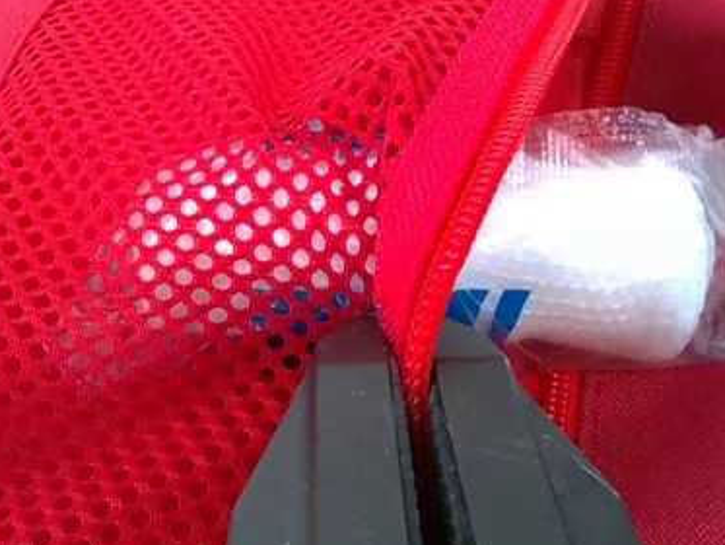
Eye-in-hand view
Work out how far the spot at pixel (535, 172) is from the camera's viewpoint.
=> around 11.3 cm
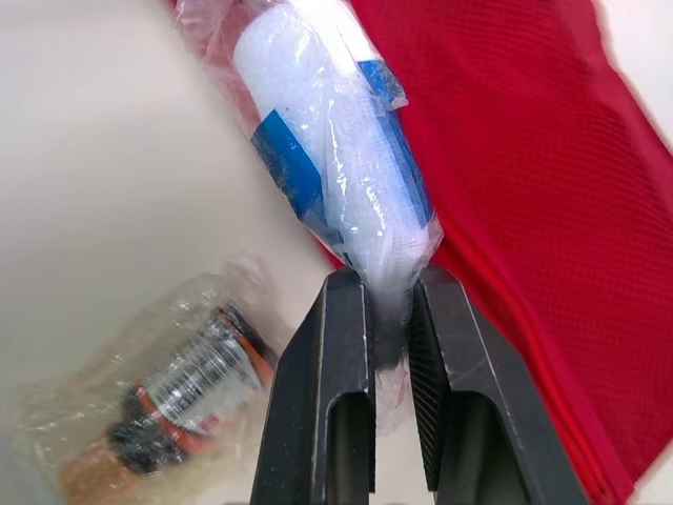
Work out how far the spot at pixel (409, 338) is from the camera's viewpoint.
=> around 8.2 cm
